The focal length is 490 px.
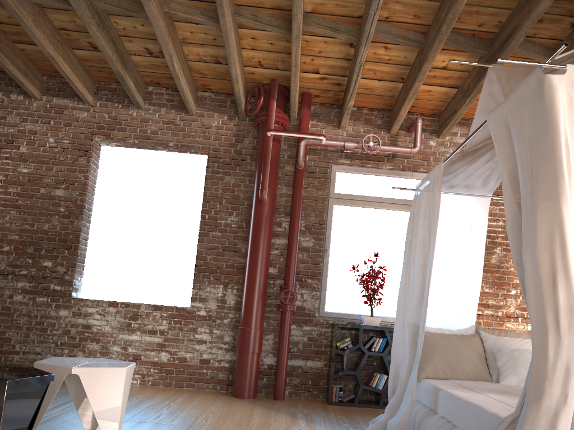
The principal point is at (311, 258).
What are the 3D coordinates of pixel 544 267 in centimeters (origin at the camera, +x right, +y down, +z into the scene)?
(101, 4, 214)

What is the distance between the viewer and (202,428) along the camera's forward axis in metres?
3.68

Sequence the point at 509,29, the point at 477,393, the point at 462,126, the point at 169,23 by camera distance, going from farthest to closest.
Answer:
the point at 462,126 → the point at 169,23 → the point at 509,29 → the point at 477,393

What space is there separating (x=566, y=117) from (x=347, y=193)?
3.70 metres

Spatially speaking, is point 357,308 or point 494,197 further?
point 357,308

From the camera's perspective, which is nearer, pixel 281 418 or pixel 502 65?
pixel 502 65

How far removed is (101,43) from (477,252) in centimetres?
384

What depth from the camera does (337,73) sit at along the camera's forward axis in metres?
5.12

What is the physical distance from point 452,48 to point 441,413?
10.7ft

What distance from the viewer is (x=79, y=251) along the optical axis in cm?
550

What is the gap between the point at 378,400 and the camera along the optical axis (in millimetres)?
5228

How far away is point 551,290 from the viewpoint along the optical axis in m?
2.11

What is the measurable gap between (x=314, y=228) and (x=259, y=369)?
1677 millimetres

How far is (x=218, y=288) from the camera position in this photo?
18.0 ft

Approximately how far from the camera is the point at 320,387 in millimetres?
5425

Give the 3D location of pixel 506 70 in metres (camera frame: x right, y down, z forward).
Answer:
(1.25, -1.20, 3.18)

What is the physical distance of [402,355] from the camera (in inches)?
164

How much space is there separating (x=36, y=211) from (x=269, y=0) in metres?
3.45

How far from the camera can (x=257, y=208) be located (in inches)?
209

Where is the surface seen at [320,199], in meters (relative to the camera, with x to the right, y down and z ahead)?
(0.10, -0.67, 5.67)

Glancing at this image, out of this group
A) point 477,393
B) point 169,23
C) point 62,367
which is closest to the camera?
point 62,367

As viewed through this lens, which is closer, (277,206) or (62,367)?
(62,367)

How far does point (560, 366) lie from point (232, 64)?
383cm
